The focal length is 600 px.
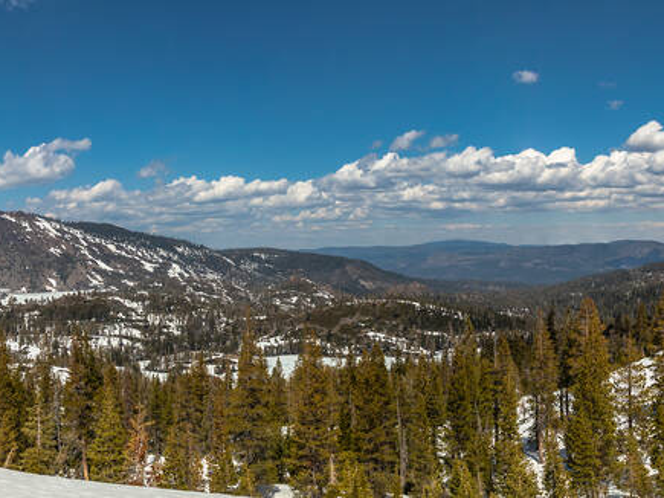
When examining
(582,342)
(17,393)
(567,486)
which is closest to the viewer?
(17,393)

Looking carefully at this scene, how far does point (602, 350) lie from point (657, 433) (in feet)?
40.3

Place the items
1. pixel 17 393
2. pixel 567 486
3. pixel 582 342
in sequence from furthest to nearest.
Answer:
pixel 582 342 > pixel 567 486 > pixel 17 393

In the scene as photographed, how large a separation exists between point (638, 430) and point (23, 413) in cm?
6238

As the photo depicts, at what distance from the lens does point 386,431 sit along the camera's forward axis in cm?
6164

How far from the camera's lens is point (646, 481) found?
57.6 m

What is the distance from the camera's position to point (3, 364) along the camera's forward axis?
46.9 meters

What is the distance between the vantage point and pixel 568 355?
285 ft

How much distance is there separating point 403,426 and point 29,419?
3920cm

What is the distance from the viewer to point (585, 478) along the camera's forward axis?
58.6 m

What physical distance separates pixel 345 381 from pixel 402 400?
7.47 metres

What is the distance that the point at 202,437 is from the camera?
66271 mm

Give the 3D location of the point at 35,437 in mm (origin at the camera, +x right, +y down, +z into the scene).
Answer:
(-23318, 14961, 43664)

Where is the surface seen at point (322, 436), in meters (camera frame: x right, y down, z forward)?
(-1.16, 16.19, 52.49)

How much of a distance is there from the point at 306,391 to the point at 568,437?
26.3 meters

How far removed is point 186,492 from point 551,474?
174 ft

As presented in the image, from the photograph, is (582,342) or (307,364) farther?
(582,342)

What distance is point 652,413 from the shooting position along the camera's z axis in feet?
232

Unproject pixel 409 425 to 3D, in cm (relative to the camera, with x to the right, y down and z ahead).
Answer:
(760, 1872, 6616)

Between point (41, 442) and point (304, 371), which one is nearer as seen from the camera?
point (41, 442)

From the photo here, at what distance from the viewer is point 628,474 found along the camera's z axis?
65382 mm

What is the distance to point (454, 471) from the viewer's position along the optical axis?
2254 inches

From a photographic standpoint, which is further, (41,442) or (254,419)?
(254,419)
